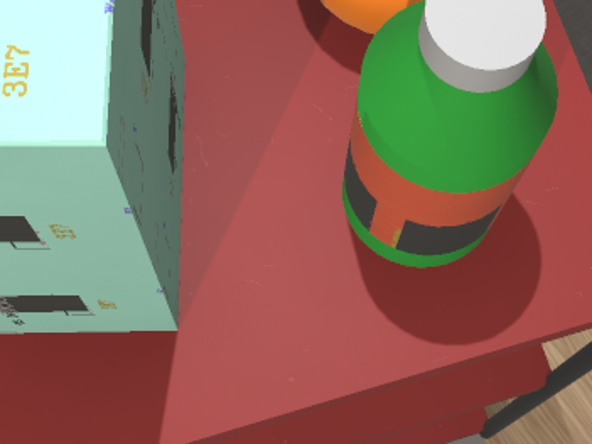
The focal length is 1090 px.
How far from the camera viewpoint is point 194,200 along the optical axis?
1.260ft

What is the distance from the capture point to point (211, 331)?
14.56 inches

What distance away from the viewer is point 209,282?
37.5 cm

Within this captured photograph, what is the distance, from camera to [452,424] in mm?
706

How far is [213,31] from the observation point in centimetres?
40.4
